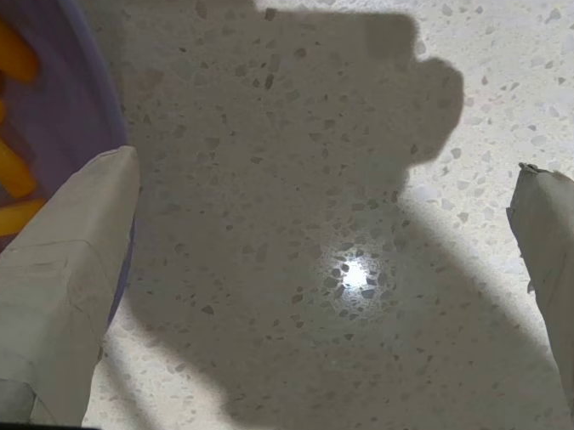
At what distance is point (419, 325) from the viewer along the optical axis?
0.633ft

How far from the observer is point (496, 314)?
192 millimetres

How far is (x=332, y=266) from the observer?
0.590ft

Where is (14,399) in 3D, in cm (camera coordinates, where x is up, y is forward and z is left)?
(-2.3, 6.8, 3.4)

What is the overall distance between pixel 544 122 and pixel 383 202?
5.2 cm

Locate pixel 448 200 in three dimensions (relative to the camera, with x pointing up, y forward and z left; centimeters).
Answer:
(0.4, 17.1, -5.0)

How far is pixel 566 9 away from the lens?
0.482 ft

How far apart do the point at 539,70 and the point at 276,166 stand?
79 millimetres

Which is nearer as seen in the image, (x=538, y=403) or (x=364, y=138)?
(x=364, y=138)

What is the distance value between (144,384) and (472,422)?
0.13 meters

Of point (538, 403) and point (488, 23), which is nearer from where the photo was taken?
point (488, 23)

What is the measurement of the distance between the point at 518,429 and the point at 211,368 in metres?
0.12

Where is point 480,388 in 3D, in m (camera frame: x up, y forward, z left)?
(-0.065, 0.208, -0.073)

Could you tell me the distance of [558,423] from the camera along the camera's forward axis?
0.22 meters

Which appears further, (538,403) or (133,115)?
(538,403)

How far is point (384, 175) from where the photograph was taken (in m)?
0.17

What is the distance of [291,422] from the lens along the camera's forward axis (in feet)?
0.70

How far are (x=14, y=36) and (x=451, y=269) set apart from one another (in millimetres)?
147

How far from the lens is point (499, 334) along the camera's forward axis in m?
0.20

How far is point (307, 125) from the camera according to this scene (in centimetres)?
15.8

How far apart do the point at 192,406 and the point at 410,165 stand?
0.12 meters
